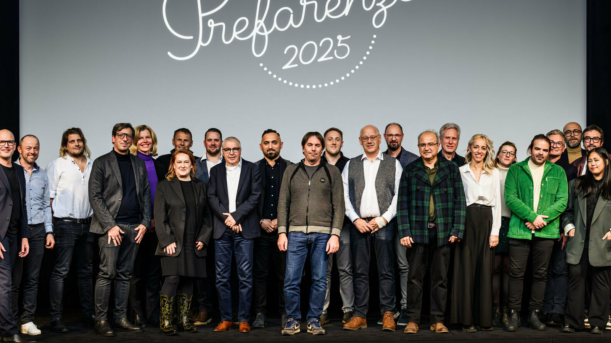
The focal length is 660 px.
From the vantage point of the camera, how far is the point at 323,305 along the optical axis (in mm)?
4811

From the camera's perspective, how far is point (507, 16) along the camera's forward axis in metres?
6.19

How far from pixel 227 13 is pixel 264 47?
480 mm

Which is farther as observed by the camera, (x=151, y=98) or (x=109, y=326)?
(x=151, y=98)

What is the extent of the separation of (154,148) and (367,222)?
5.81 feet

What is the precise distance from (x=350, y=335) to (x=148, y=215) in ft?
5.62

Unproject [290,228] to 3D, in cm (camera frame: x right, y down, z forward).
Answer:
(-11, 41, 482)

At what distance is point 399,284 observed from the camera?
513cm

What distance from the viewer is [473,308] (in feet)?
16.0

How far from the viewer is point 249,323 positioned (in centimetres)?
496

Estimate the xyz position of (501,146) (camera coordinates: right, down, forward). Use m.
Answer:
(1.61, -0.21, 5.31)

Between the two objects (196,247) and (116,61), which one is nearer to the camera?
(196,247)

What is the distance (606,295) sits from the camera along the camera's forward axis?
460 cm

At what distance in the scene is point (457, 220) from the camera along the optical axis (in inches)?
183

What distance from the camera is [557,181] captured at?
4654mm

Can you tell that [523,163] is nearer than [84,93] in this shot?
Yes

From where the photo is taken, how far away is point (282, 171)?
5.17 meters

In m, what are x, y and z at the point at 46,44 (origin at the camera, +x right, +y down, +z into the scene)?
(-2.43, -1.20, 6.28)

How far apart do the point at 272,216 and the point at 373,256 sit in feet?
3.47

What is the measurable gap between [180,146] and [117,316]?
1363mm

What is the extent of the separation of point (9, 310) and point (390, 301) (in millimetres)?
2644
